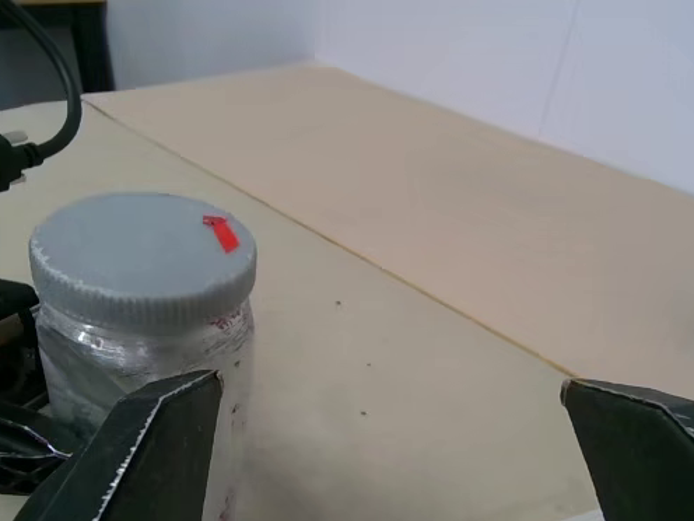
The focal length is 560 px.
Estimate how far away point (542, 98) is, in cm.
67.9
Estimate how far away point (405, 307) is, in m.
0.361
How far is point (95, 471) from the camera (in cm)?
6.4
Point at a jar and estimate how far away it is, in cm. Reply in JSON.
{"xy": [143, 276], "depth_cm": 12.7}
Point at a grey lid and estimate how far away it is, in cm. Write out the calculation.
Position in the image: (118, 259)
Endpoints: (31, 261), (255, 261)
Size in the image = 255 - 31 = 224 px
Physical size ≈ 5.2 cm
Distance = focal length · physical size / size in the image = 560 · 5.2 / 224 = 13.0 cm
